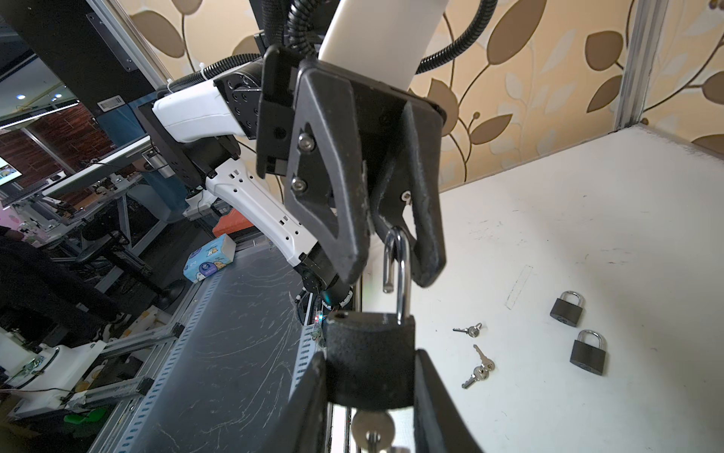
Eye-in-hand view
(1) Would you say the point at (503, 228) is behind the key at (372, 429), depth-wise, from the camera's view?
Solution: Yes.
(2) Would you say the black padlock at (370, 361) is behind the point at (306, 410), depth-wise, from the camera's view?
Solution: Yes.
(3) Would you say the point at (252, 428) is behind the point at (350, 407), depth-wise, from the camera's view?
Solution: Yes.
